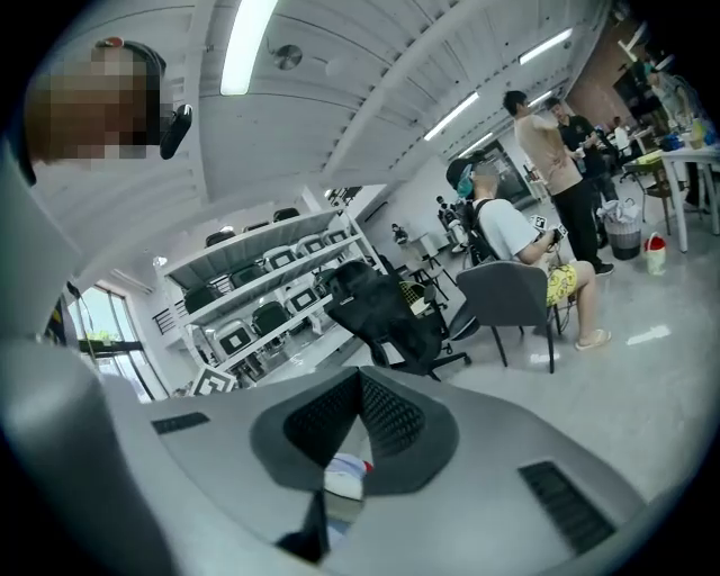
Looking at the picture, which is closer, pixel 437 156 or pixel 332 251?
pixel 332 251

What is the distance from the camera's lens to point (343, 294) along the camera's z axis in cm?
85.8

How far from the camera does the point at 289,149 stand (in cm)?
179.2

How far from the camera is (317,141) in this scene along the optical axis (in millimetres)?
1923

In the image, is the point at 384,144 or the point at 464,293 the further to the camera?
the point at 384,144

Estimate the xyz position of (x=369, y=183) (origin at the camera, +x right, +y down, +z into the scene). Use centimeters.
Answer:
(17.7, -225.1, 350.4)

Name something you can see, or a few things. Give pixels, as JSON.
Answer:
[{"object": "garment", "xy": [347, 474]}]

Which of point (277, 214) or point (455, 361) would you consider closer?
point (455, 361)

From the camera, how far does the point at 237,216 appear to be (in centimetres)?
506.8

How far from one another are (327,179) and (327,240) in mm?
1568

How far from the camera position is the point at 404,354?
3.161 ft

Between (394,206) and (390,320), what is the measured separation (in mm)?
5028

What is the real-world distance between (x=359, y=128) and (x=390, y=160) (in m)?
1.832

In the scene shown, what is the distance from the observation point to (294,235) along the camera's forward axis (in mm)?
1945

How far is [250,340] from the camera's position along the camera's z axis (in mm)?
1219

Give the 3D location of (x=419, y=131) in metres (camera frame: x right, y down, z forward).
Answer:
(1.155, -3.080, 2.640)

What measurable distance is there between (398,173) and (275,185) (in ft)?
11.170

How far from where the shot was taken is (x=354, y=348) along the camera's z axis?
7.485ft
